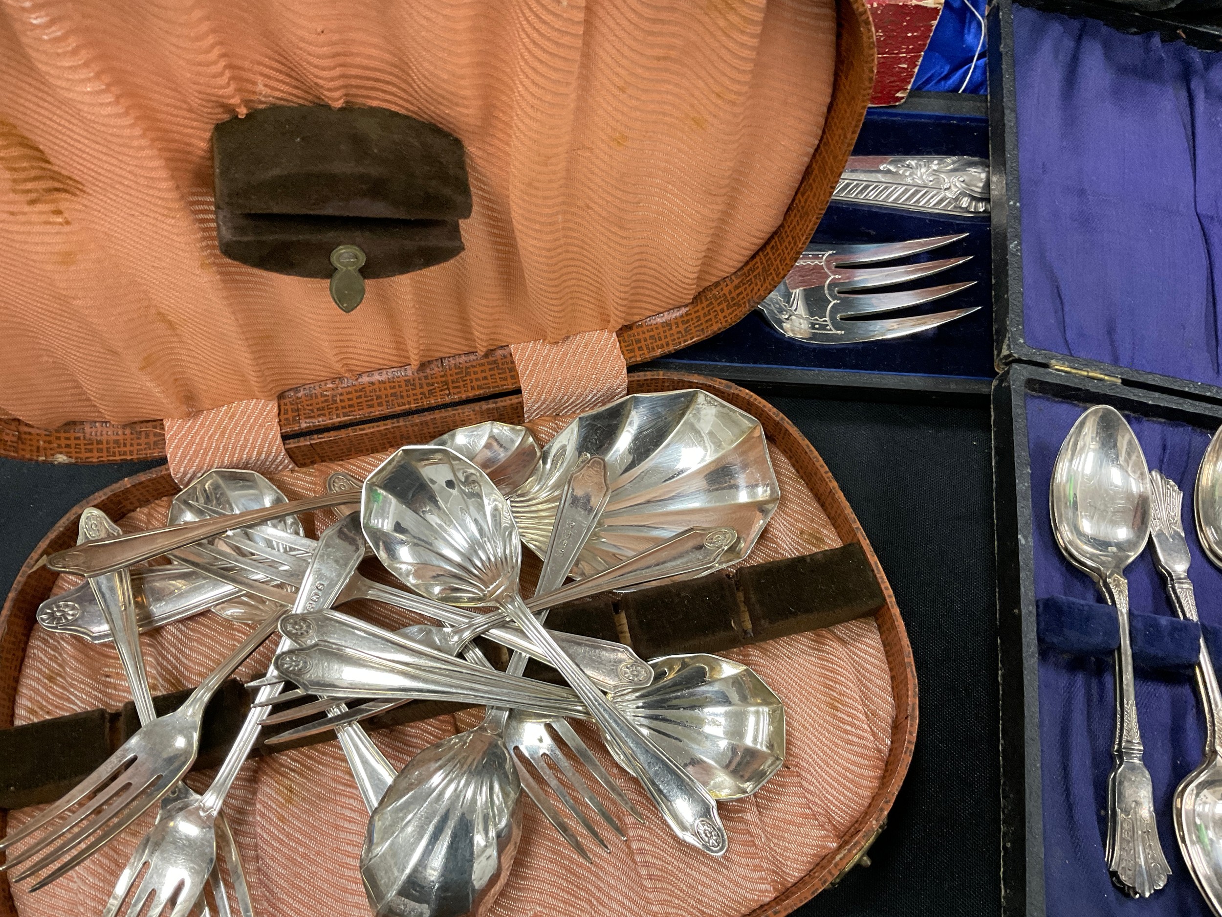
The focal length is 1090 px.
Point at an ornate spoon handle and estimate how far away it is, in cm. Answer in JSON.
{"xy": [1129, 776], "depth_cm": 28.8}
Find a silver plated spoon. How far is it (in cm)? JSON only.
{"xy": [1103, 555], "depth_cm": 30.9}
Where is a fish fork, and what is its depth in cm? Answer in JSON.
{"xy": [840, 308], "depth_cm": 35.3}
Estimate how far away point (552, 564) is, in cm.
29.4
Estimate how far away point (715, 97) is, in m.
0.254
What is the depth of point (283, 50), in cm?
23.4
